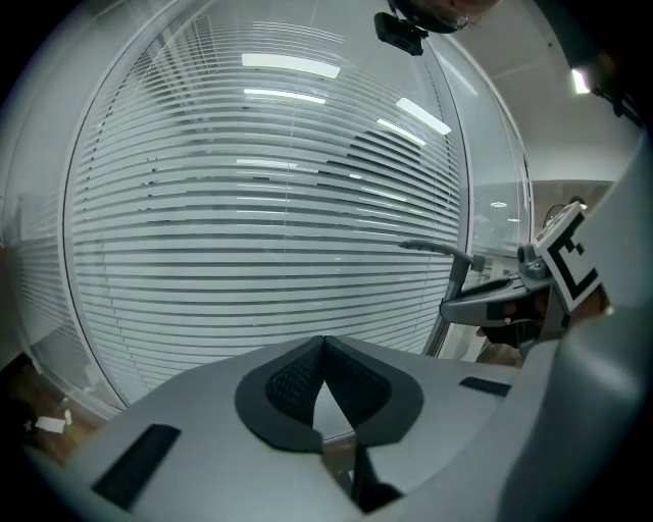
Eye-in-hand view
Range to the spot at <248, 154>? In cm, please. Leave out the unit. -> 20.2
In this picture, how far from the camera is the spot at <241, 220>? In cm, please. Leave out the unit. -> 21.6
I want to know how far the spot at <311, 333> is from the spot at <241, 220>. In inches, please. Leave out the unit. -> 9.6
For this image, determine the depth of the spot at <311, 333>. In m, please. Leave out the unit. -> 0.289
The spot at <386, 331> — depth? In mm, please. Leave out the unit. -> 367
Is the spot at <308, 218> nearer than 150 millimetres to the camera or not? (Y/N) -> N
